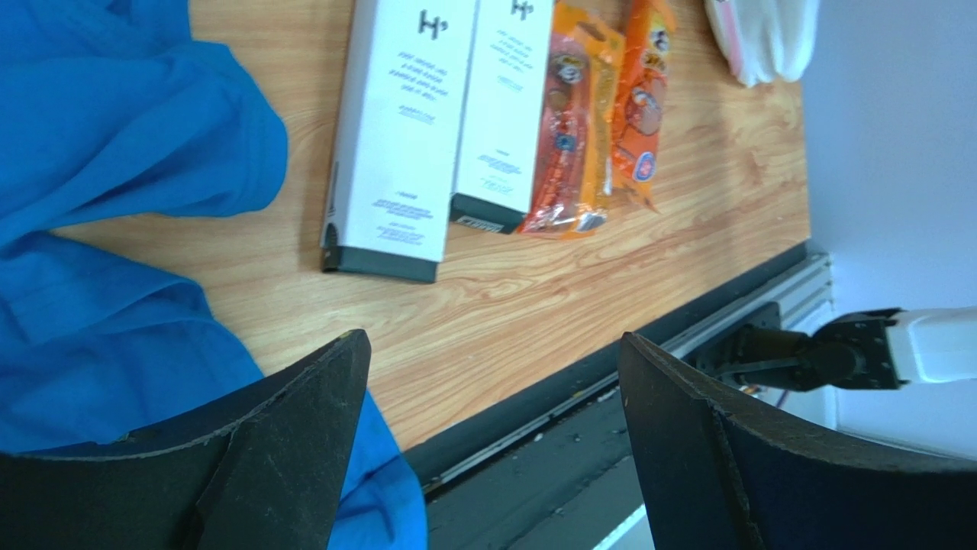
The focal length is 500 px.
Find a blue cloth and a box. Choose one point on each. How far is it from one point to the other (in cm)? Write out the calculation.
Blue cloth: pixel (143, 131), depth ≈ 18.3 cm
Box: pixel (394, 150), depth ≈ 24.4 cm
Gap in the image plane ≈ 8.2 cm
Depth gap = 24.4 - 18.3 = 6.1 cm
Straight-line distance = √(gap in the image plane² + depth gap²) = √(8.2² + 6.1²) = 10.2 cm
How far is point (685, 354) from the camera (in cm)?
48.6
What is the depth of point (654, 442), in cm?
11.5
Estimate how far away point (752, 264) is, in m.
0.57
